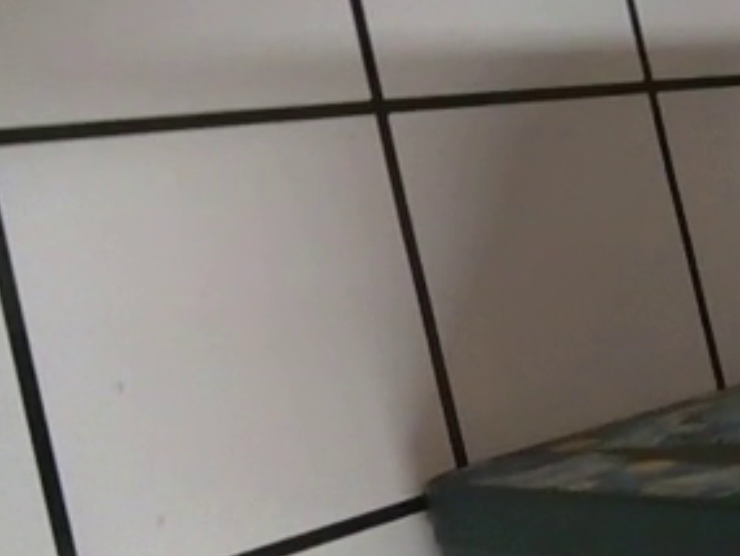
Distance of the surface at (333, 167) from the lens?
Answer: The camera is 25.6 cm from the surface at (333, 167).
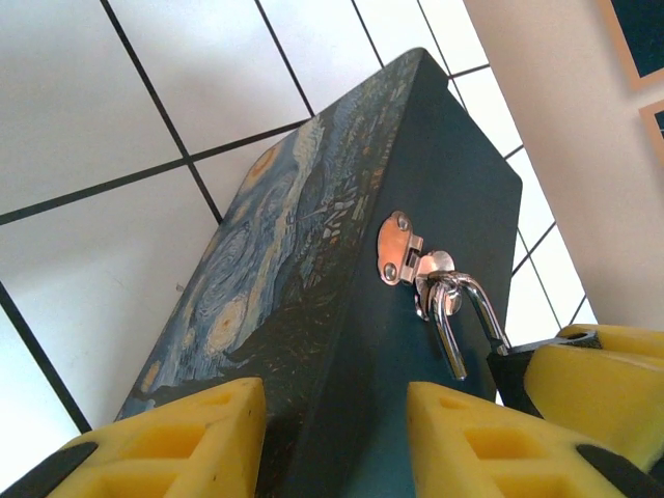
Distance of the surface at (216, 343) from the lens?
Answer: The camera is 13.8 cm from the surface at (216, 343).
